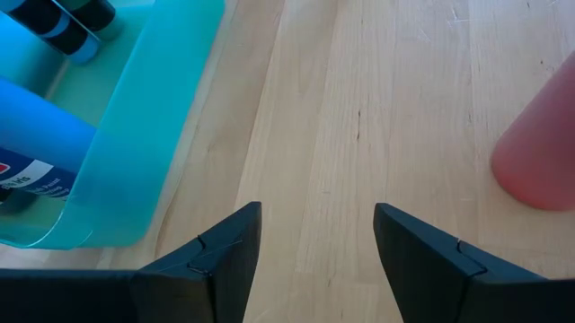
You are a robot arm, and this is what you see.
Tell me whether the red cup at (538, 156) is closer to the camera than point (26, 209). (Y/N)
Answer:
Y
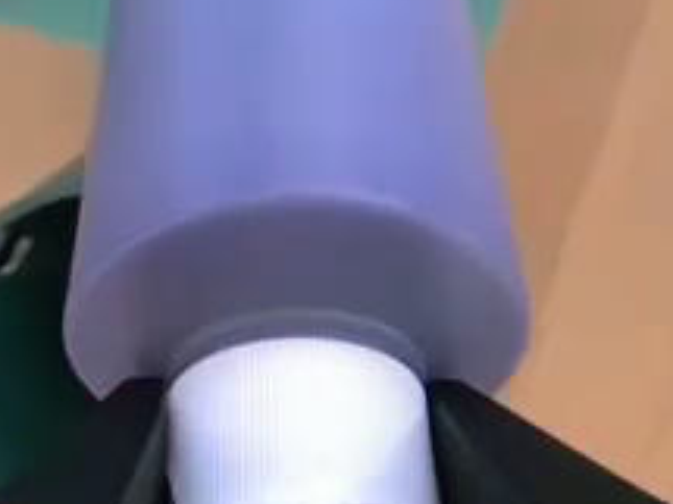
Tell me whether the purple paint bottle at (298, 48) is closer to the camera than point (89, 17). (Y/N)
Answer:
Y
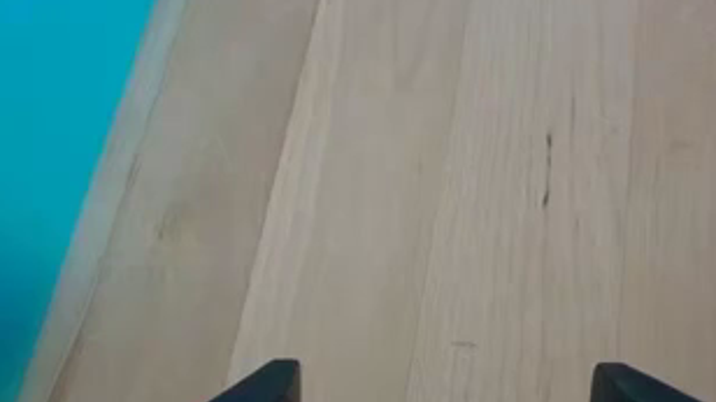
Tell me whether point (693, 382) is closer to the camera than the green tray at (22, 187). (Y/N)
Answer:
Y
